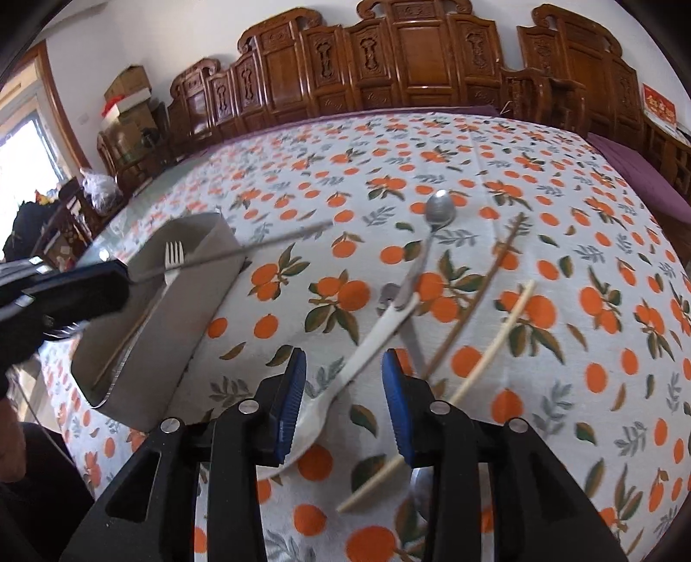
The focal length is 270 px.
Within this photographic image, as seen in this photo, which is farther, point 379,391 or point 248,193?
point 248,193

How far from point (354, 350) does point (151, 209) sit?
0.635 meters

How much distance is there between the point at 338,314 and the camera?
0.186 metres

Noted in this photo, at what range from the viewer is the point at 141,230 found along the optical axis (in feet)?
1.426

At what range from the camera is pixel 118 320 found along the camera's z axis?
0.683 ft

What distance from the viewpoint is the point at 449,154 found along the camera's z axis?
1.047ft

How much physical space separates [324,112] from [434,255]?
1.245 meters

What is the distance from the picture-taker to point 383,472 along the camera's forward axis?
0.373 feet

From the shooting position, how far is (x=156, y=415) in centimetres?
15.0

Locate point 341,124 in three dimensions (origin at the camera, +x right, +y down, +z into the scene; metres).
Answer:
(-0.006, -0.380, 0.519)

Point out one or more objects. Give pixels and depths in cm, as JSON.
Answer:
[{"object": "white spoon", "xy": [341, 380], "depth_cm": 15.4}]

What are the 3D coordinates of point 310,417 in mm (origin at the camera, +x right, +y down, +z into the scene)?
(-19, 73, 142)

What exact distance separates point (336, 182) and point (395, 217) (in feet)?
0.380

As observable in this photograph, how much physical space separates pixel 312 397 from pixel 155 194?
783 millimetres

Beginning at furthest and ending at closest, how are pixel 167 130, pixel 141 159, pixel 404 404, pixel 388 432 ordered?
pixel 167 130, pixel 141 159, pixel 388 432, pixel 404 404

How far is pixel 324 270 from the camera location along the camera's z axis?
217 mm

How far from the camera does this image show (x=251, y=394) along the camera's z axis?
0.159 metres
